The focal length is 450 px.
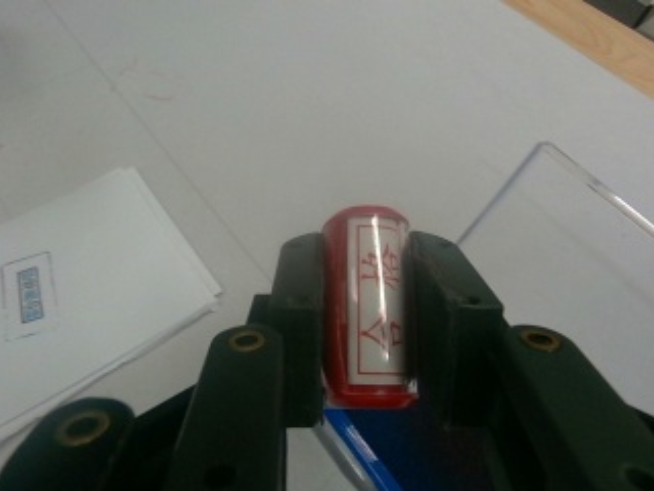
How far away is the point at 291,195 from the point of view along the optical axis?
0.260 metres

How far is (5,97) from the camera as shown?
11.31 inches

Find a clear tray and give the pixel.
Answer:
(610, 297)

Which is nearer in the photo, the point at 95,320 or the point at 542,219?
the point at 95,320

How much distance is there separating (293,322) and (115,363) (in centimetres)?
16.6

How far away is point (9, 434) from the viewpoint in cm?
18.9

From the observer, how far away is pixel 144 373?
0.206 meters

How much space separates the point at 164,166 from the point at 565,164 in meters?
0.249

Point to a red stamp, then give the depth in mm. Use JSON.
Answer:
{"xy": [366, 307], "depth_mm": 89}

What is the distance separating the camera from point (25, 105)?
0.935 feet

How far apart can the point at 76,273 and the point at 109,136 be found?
0.316ft

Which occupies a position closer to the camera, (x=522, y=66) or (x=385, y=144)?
(x=385, y=144)

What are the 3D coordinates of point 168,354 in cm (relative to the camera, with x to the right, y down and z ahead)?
(-7.5, 5.2, 21.1)

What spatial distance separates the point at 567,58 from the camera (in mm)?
334

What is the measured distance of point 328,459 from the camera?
19.3 cm

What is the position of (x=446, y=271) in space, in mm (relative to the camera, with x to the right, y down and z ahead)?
(23, 5, 84)

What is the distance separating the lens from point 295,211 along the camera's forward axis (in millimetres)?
255
